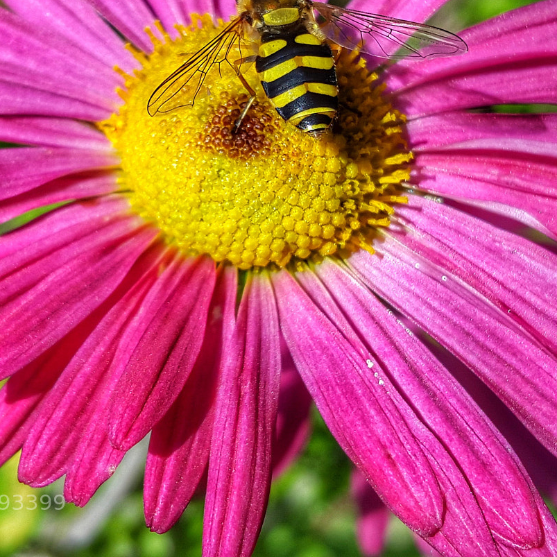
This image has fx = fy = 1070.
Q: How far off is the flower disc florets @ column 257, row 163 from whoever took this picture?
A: About 0.065m.
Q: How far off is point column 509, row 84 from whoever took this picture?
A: About 0.065m.
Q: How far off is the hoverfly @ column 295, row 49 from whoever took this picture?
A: About 0.065m.
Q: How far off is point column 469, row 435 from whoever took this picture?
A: About 0.059m.
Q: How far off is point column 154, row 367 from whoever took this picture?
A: About 0.058m.
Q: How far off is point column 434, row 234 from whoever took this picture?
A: About 0.068m.
